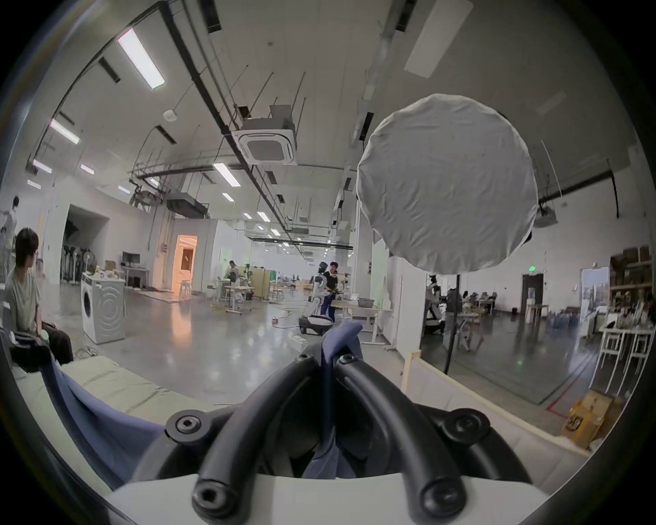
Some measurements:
Prompt: Depth of the surface at x=317, y=217 from the viewer? In feet, please. Reply in plain English.
Response: The surface at x=317, y=217 appears at a camera distance of 21.2 ft.

Prompt: Depth of the surface at x=273, y=254 from the viewer? In feet, please. Reply in plain English.
Response: The surface at x=273, y=254 appears at a camera distance of 22.2 ft.

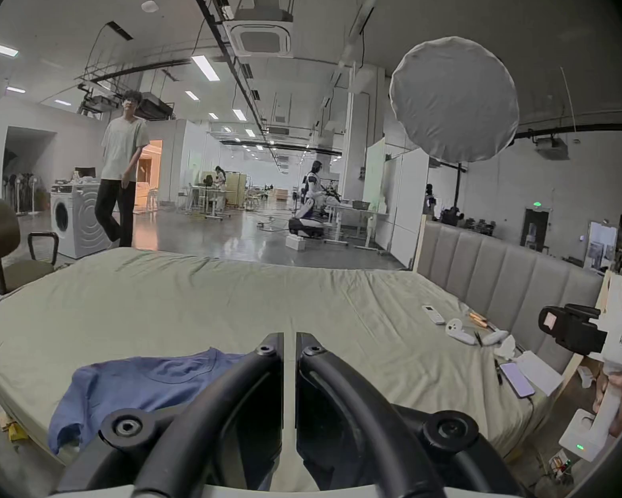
Prompt: Depth of the surface at x=157, y=246 from the viewer? In feet, please. Reply in plain English.
Response: The surface at x=157, y=246 appears at a camera distance of 9.0 ft.

Prompt: Depth of the surface at x=365, y=135 from the viewer? In feet, please. Reply in plain English.
Response: The surface at x=365, y=135 appears at a camera distance of 18.3 ft.

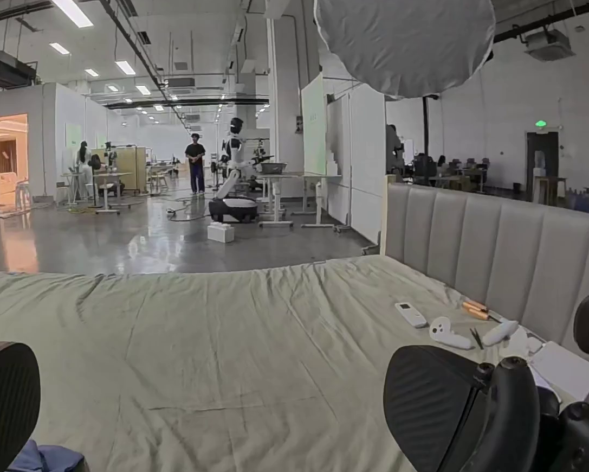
Prompt: Depth of the surface at x=132, y=123 from the viewer? In feet, please. Reply in plain English.
Response: The surface at x=132, y=123 appears at a camera distance of 20.1 ft.

Prompt: Depth of the surface at x=324, y=132 from the viewer? In feet, please. Reply in plain English.
Response: The surface at x=324, y=132 appears at a camera distance of 13.6 ft.

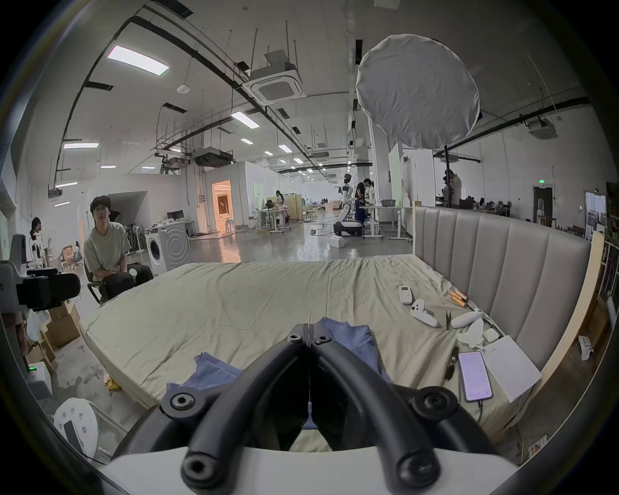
Prompt: Depth of the surface at x=162, y=258 from the viewer? In feet, please. Reply in plain English.
Response: The surface at x=162, y=258 appears at a camera distance of 7.4 ft.

Prompt: Depth of the surface at x=272, y=241 from the viewer? In feet, please. Reply in plain English.
Response: The surface at x=272, y=241 appears at a camera distance of 15.0 ft.

